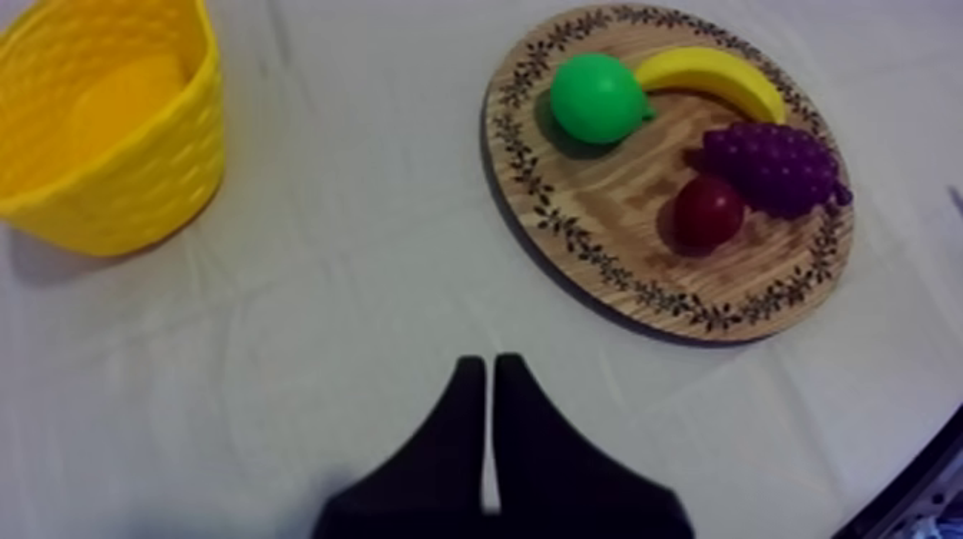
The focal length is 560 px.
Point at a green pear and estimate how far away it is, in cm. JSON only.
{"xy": [598, 96], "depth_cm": 36.9}
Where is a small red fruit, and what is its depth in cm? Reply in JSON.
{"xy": [708, 210], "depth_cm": 35.3}
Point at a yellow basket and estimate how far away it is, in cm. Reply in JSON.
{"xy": [106, 135], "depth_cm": 38.7}
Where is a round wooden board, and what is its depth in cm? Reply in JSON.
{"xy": [616, 268], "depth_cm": 36.7}
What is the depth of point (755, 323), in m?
0.355
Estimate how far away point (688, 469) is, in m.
0.325
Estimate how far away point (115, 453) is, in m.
0.302
